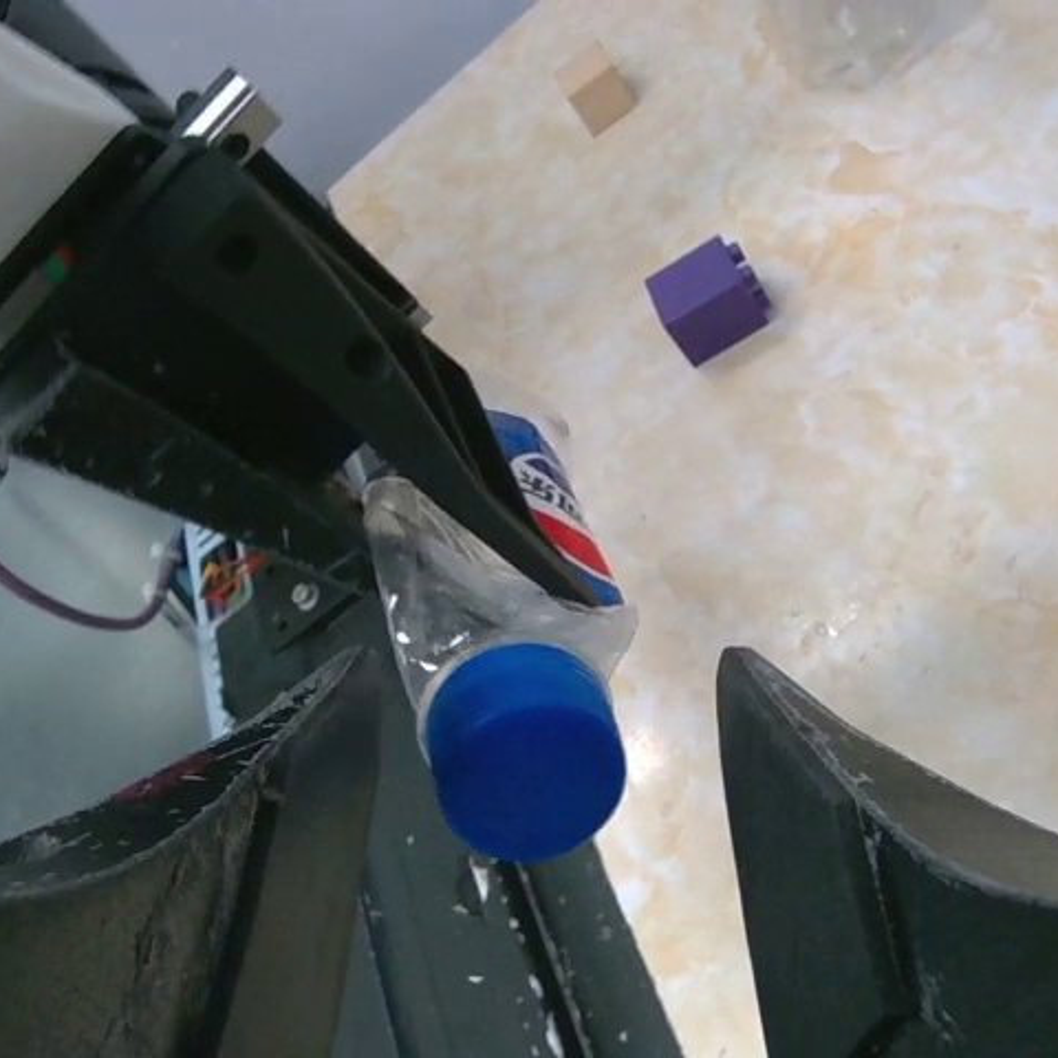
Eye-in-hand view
Width of the purple cube please. I need it in cm. Return JSON. Answer: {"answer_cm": 4.2}
How far into the scene is the bottle at (508, 655), counting from the camera, in cm? Return JSON. Answer: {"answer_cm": 14.7}
Estimate the distance that separates the purple cube at (708, 292) and the bottle at (508, 655). I need it in cm. Return JSON. Answer: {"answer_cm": 28.5}
